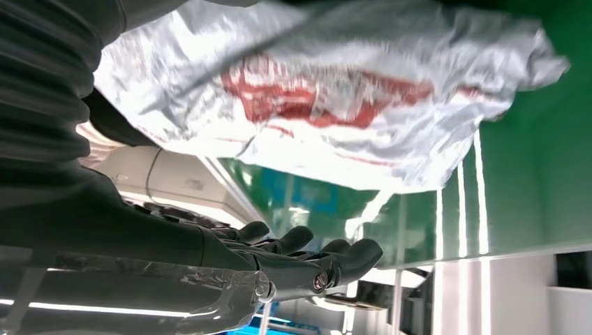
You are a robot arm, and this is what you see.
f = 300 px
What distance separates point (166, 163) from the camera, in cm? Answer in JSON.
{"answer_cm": 110.9}
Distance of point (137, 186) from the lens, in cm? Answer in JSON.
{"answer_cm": 108.5}
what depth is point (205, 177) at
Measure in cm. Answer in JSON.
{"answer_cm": 111.4}
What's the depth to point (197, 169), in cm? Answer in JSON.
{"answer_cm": 111.6}
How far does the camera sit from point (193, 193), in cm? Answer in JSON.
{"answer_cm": 110.1}
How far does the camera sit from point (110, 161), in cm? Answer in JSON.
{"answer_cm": 109.0}
